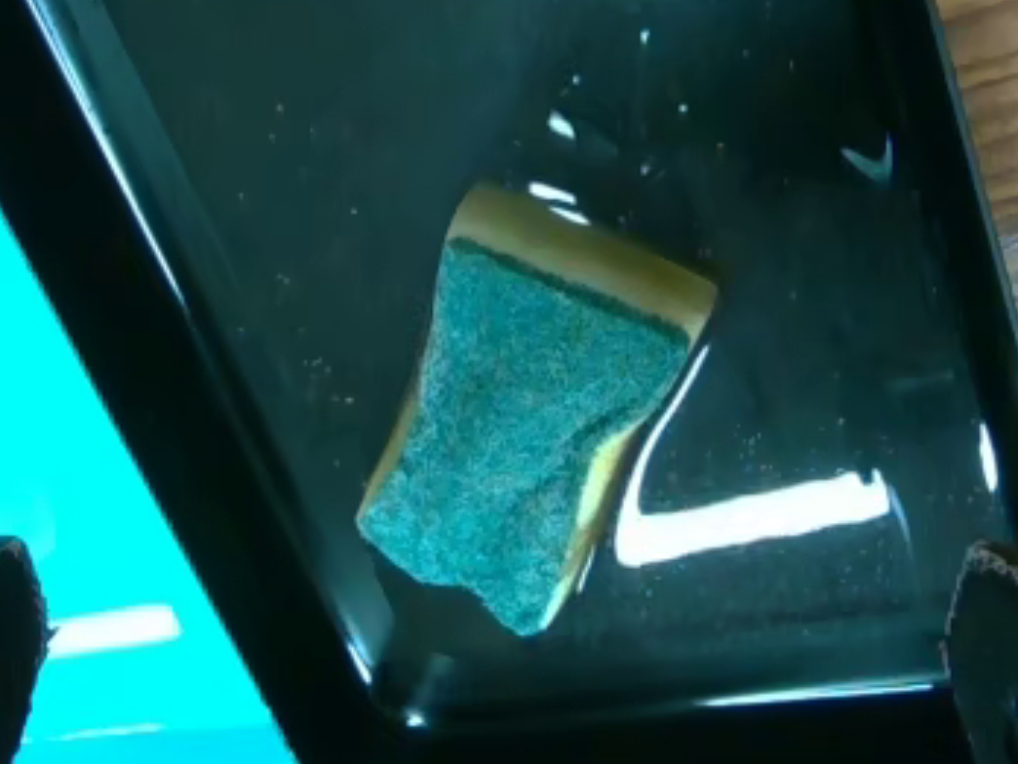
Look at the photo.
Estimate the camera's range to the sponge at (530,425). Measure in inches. Maybe 8.0 in.
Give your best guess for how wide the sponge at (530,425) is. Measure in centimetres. 4.9 cm wide.
